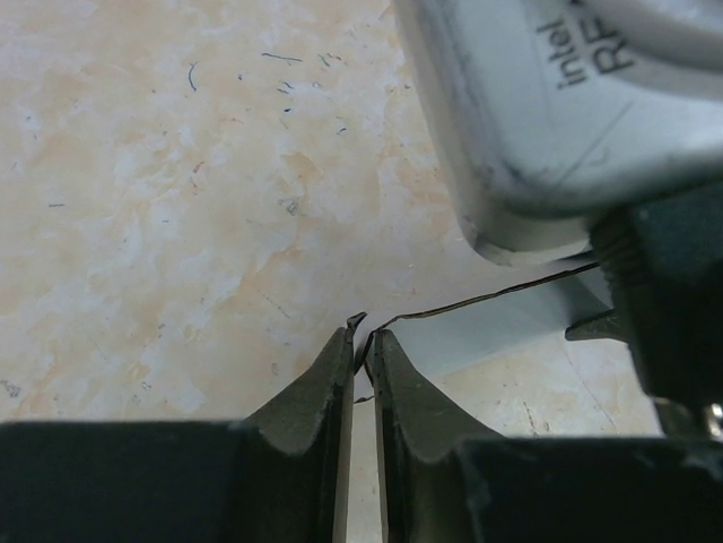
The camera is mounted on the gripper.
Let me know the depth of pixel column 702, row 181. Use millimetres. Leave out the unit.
37

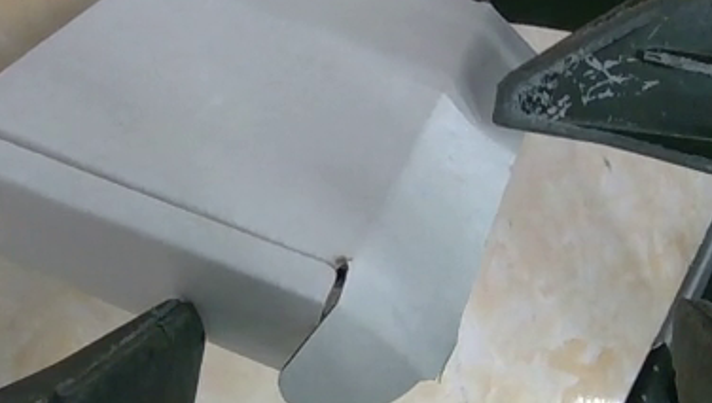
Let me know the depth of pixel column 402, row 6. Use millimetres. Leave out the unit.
215

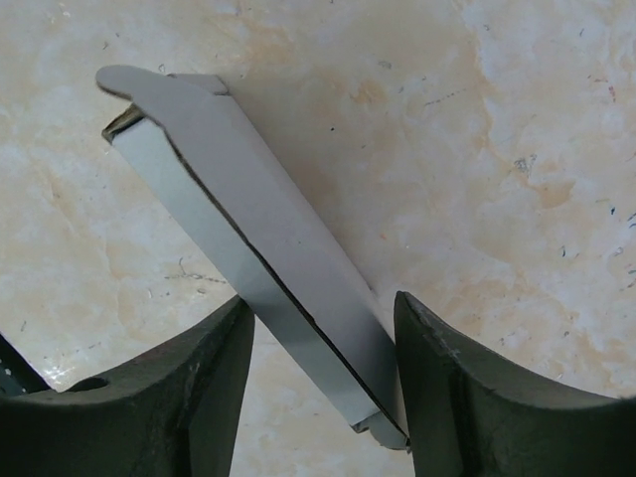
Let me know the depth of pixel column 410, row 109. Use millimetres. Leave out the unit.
198

